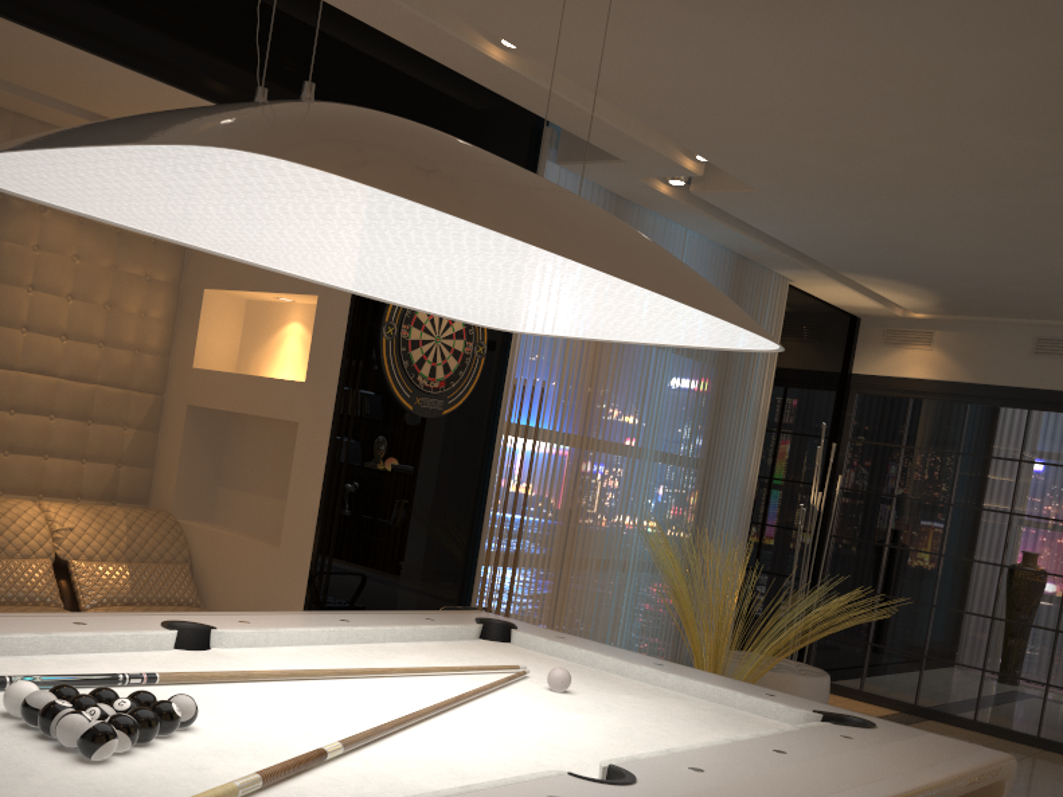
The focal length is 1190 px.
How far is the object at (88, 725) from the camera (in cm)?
185.2
